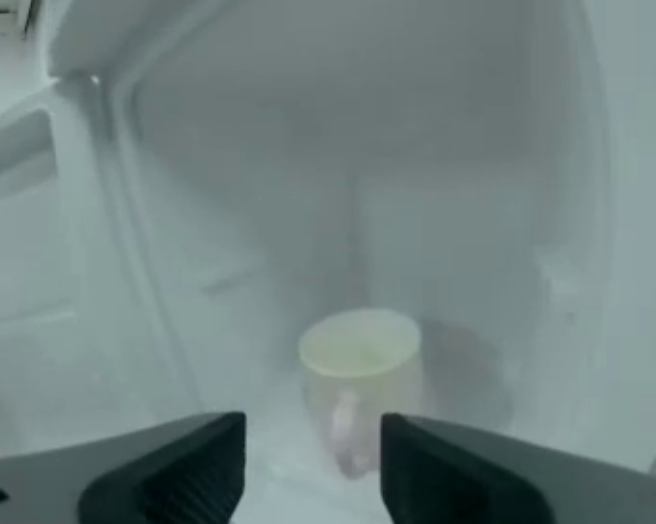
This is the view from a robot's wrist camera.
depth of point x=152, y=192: 16.9 cm.
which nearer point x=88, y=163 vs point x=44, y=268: Point x=88, y=163.
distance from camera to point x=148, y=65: 13.6 cm.
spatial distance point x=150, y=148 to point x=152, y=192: 2.9 cm.
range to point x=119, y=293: 18.2 cm.
